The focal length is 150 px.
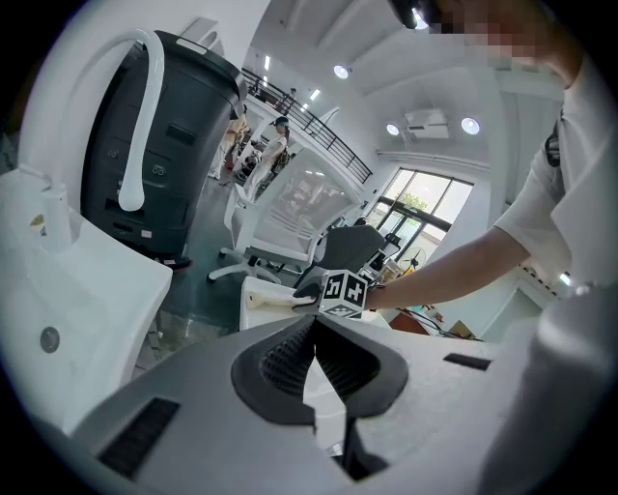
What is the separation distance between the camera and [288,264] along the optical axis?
2.650 feet

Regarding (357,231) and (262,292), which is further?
(357,231)

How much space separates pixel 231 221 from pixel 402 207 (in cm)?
579.3

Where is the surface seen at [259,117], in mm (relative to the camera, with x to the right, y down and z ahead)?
(-1775, -4372, 3872)

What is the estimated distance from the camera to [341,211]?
31.35 inches

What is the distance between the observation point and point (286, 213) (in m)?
0.677

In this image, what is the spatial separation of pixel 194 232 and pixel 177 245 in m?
0.498

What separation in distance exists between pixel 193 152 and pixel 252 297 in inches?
23.71

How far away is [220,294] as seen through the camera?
0.754 metres

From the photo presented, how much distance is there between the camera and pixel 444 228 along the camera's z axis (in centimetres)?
346.6

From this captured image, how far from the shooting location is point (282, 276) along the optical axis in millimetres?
1339

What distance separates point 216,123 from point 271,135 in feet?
18.170

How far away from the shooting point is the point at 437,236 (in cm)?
366.0

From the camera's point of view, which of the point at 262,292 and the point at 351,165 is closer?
the point at 262,292

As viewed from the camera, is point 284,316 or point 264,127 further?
point 264,127

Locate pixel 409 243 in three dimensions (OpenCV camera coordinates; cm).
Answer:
(328.6, -7.7, 433.2)

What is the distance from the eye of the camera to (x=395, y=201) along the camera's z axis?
515.8cm

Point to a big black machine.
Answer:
(182, 145)
